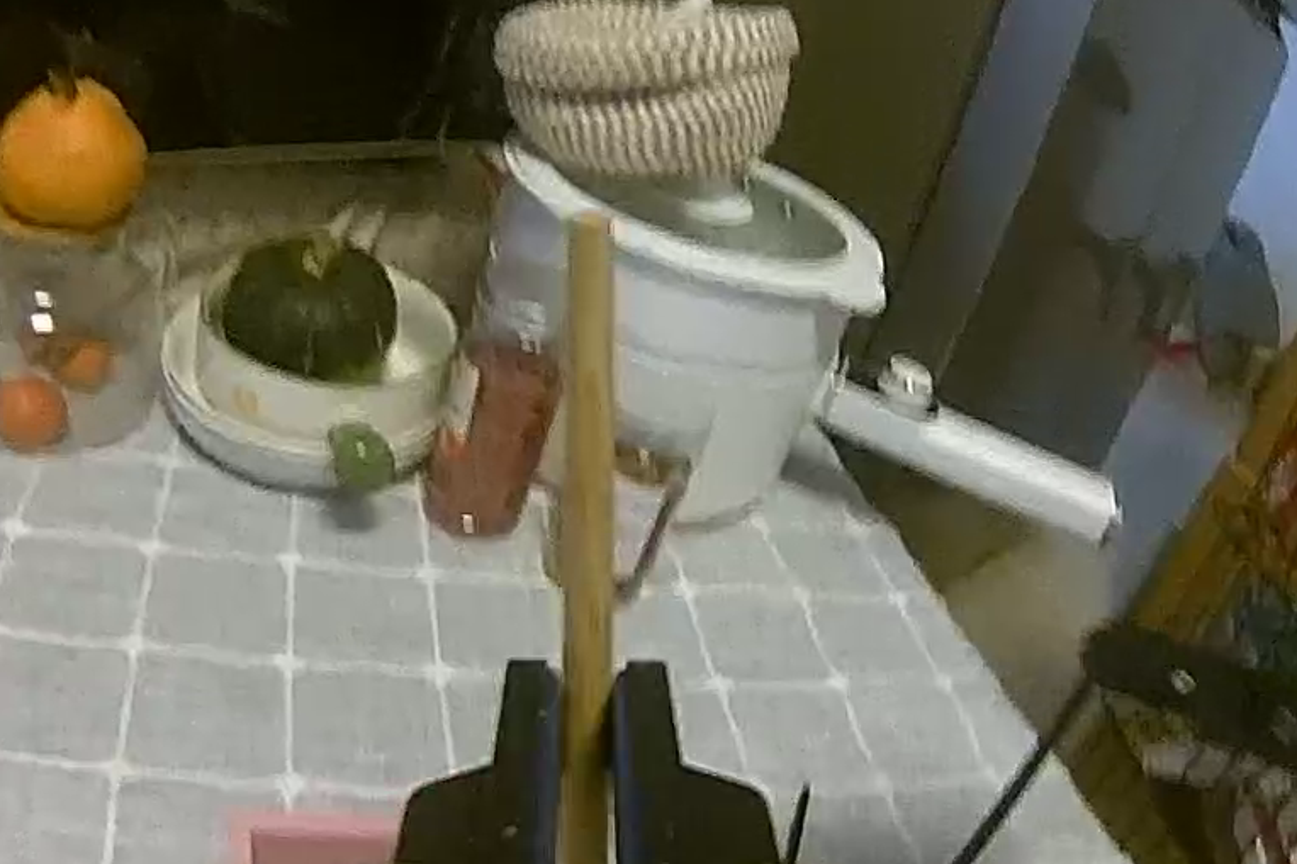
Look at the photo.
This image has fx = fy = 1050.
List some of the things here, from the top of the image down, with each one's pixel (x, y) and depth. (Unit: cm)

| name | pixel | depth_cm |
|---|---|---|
| white electric pot | [734, 304] | 53.0 |
| dark green pumpkin | [321, 308] | 54.3 |
| white bowl | [411, 384] | 55.0 |
| white bowl | [265, 457] | 53.0 |
| glass jar | [484, 459] | 54.3 |

